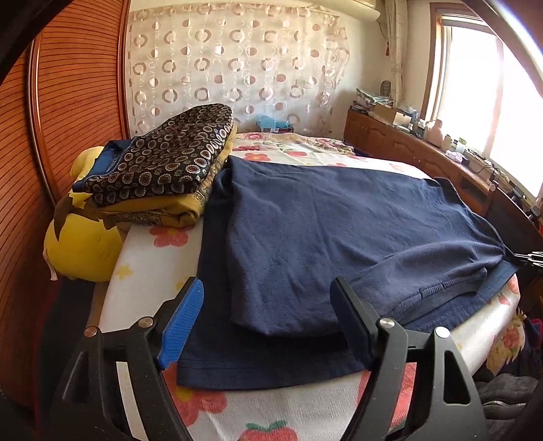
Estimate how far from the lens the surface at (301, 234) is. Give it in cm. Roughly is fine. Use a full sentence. The camera is separated from the surface at (301, 234) by 20 cm.
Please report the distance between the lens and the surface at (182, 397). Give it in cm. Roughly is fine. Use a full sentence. The surface at (182, 397) sits 9 cm from the camera.
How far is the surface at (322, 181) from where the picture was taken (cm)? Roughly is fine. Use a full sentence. Looking through the camera, the surface at (322, 181) is about 30 cm away.
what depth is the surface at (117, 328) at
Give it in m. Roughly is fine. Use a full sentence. The camera sees the surface at (117, 328) at a depth of 0.12 m.
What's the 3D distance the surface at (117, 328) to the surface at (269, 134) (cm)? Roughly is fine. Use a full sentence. The estimated distance from the surface at (269, 134) to the surface at (117, 328) is 144 cm.
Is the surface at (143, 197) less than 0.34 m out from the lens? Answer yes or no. Yes
